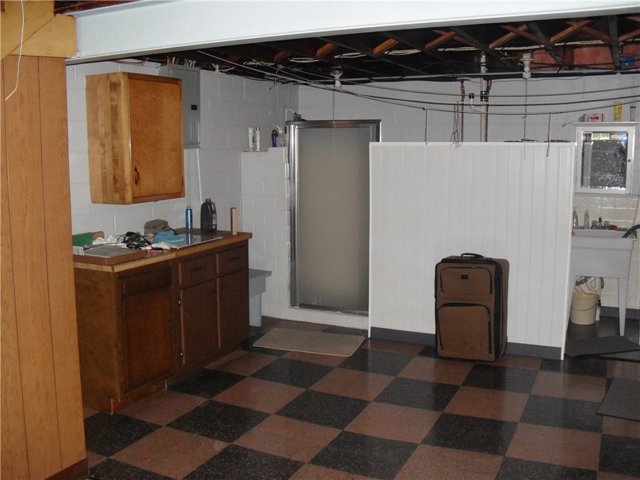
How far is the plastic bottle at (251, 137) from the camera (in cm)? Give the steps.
Edge pixels: (251, 126), (252, 151)
Physical size ≈ 21.7 cm
Apparent size = √((252 - 251)² + (151 - 126)²) = 25 px
Focal length ≈ 660 px
Depth = focal length · physical size / apparent size = 660 · 21.7 / 25 = 572.9 cm
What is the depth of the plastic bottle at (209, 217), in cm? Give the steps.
Edge pixels: (208, 198), (208, 233)
Physical size ≈ 27.3 cm
Apparent size = 233 - 198 = 35 px
Depth = focal length · physical size / apparent size = 660 · 27.3 / 35 = 514.8 cm
